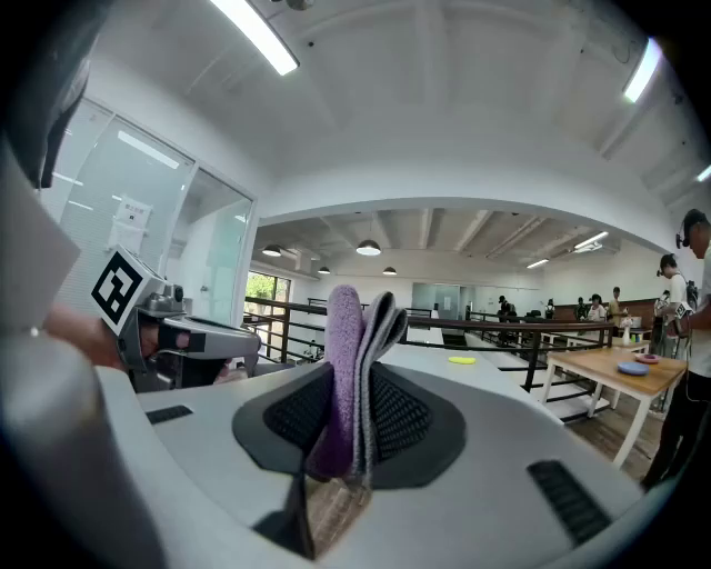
**Where in the image do you see any cloth, and how far from the camera (in metres)?**
(349,373), 0.08 m

**Tell me if the point at (259,137) is beyond 1 m from the camera. True or false?**
True

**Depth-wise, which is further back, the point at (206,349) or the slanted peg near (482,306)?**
Slanted peg not visible

